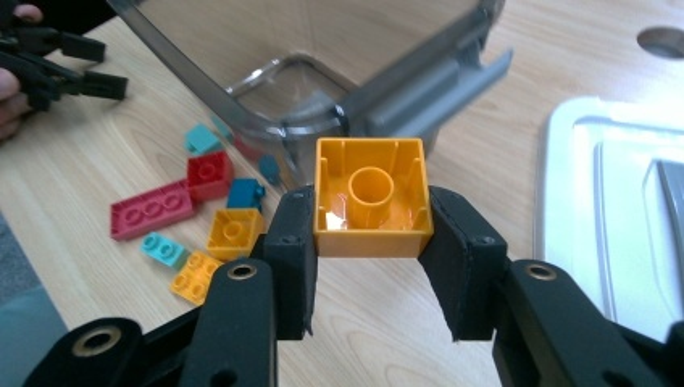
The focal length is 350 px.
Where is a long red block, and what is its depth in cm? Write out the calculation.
Location: (149, 212)
Endpoints: (110, 225), (189, 197)
Apparent span = sqrt((189 - 110)^2 + (225 - 197)^2) = 84 px
True span: about 6.3 cm
Depth = focal length * true span / apparent span = 350 * 6.3 / 84 = 26.2 cm
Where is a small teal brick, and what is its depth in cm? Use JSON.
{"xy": [160, 247], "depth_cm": 24.0}
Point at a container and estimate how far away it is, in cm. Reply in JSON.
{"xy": [307, 70], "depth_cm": 35.6}
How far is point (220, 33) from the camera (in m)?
0.319
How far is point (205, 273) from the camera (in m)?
0.236
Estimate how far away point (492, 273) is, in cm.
7.2
